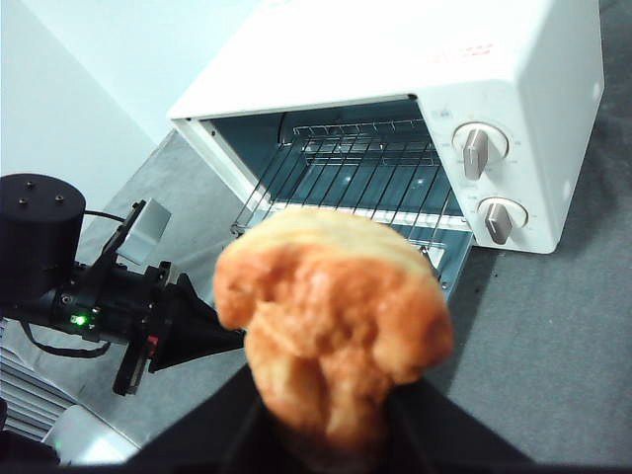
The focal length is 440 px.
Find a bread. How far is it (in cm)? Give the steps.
Pixel: (337, 300)
Edges: (254, 377), (435, 280)
Apparent span = sqrt((435 - 254)^2 + (377 - 280)^2) = 205 px
Real span ≈ 3.9 cm
Distance from the camera = focal length * real span / apparent span = 440 * 3.9 / 205 = 8.4 cm
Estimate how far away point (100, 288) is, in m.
0.34
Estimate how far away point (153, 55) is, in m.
1.16
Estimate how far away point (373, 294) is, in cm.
8.1
